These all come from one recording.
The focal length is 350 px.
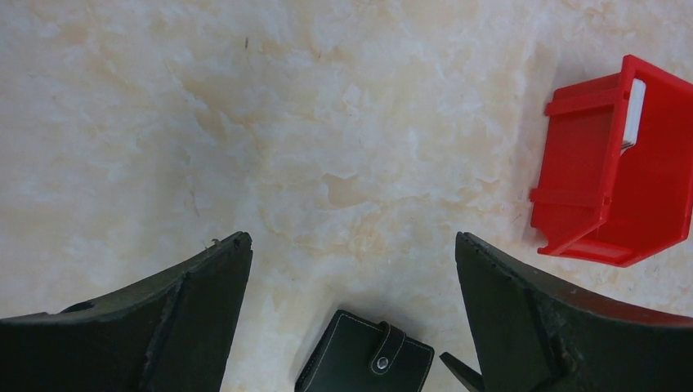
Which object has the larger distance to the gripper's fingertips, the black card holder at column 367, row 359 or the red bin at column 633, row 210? The red bin.
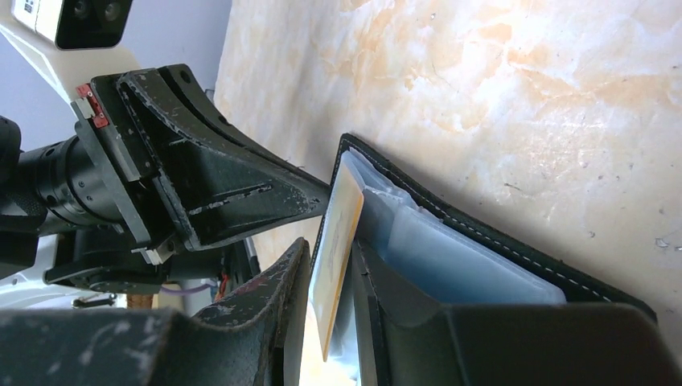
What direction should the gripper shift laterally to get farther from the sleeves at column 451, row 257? Left.
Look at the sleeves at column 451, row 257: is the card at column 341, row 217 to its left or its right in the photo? Left.
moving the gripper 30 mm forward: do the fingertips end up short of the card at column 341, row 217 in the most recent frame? Nope.
